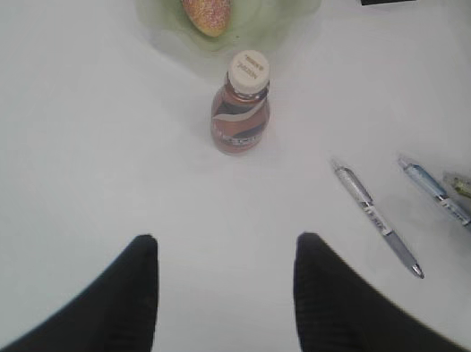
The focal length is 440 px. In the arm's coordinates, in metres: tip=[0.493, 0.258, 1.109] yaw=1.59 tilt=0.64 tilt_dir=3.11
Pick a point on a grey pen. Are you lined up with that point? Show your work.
Grey pen: at (377, 219)
Spot straight below the gripper: (207, 270)
Gap right in the image ≈ 0.180 m
Gap up in the image ≈ 0.056 m
Image right, in the arm's axes = (cos(yaw), sin(yaw)) = (cos(1.59), sin(1.59)) = (-0.019, 1.000)
Image up, in the arm's axes = (-sin(yaw), cos(yaw)) = (-1.000, -0.019)
Move = gap right · image right + gap up · image up = 0.180 · (-0.019, 1.000) + 0.056 · (-1.000, -0.019) = (-0.059, 0.179) m
Target = tip + move = (0.493, 0.258) + (-0.059, 0.179) = (0.434, 0.437) m
Distance to move = √((-0.059)² + 0.179²) = 0.188 m
Lined up (within 0.02 m)? 0.188 ≥ 0.02, so no
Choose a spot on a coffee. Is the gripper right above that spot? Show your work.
Coffee: at (243, 106)
Spot straight below the gripper: (207, 270)
Gap right in the image ≈ 0.026 m
Gap up in the image ≈ 0.134 m
Image right, in the arm's axes = (cos(yaw), sin(yaw)) = (cos(1.59), sin(1.59)) = (-0.019, 1.000)
Image up, in the arm's axes = (-sin(yaw), cos(yaw)) = (-1.000, -0.019)
Move = gap right · image right + gap up · image up = 0.026 · (-0.019, 1.000) + 0.134 · (-1.000, -0.019) = (-0.134, 0.023) m
Target = tip + move = (0.493, 0.258) + (-0.134, 0.023) = (0.359, 0.281) m
Distance to move = √((-0.134)² + 0.023²) = 0.136 m
Lined up (within 0.02 m)? 0.136 ≥ 0.02, so no
